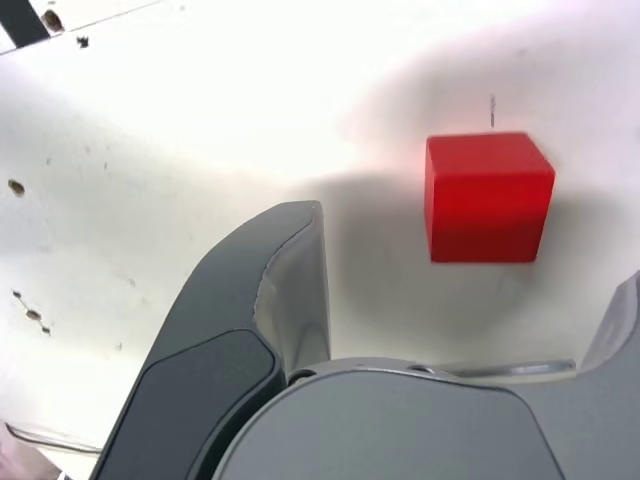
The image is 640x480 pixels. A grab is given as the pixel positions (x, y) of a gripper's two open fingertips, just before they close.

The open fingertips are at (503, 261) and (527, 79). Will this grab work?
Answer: Yes

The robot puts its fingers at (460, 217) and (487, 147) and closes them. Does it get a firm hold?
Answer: No

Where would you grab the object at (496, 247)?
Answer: [[404, 188], [555, 163]]

